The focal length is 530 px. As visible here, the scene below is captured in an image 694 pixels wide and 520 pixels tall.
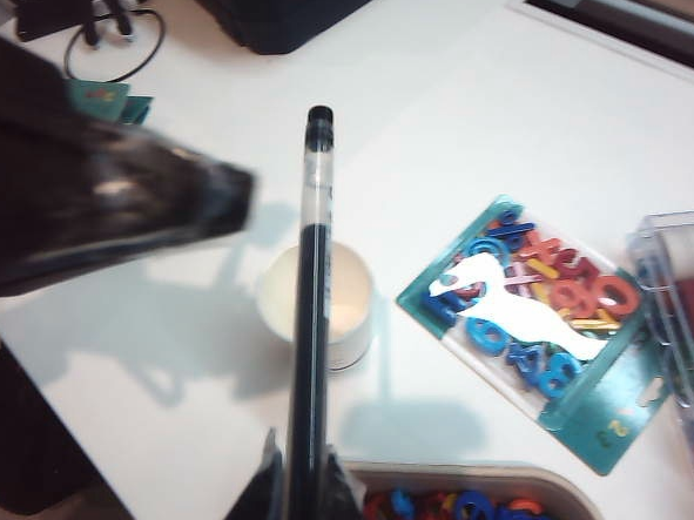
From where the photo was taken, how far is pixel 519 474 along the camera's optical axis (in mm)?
291

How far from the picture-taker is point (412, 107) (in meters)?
0.501

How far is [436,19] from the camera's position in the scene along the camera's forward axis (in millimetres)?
555

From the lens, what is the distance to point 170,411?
0.392 meters

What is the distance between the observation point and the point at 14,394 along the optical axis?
109.0cm

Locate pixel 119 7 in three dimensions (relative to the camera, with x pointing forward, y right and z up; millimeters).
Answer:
(617, -262, 291)

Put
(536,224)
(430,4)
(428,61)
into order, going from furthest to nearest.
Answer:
(430,4), (428,61), (536,224)

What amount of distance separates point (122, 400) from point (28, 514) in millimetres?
889

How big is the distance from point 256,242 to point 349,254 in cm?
13.9

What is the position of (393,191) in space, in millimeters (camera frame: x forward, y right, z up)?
(457, 40, 58)

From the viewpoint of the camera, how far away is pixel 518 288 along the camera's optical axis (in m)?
0.385

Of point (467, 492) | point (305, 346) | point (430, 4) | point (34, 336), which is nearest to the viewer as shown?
point (305, 346)

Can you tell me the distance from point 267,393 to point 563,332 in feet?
0.694

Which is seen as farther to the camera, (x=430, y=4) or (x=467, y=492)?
(x=430, y=4)

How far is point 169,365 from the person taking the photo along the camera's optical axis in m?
0.411

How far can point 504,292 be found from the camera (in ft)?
1.265

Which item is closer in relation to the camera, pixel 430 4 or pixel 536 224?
pixel 536 224

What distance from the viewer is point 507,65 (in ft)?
1.667

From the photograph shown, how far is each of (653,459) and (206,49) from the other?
21.97 inches

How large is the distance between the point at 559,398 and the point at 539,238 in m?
0.118

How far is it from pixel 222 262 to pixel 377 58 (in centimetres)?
26.4

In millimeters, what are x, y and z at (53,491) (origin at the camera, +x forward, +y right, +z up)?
(1065, -579, -456)

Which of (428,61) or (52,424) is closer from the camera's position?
(428,61)
